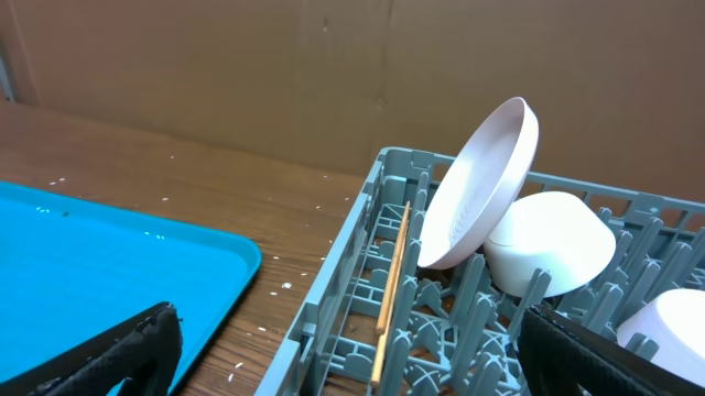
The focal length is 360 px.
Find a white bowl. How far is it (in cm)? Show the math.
Pixel: (552, 237)
Endpoints: (504, 290), (587, 207)
Apparent size = √((587 - 504)² + (290 - 207)²) = 117 px
Actual size ≈ 10.8 cm
Distance from the camera = focal length × actual size / apparent size = 360 × 10.8 / 117 = 33.2 cm
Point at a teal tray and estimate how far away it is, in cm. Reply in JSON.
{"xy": [99, 260], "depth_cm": 37.3}
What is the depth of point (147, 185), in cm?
53.8
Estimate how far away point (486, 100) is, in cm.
55.1
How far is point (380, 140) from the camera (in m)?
0.63
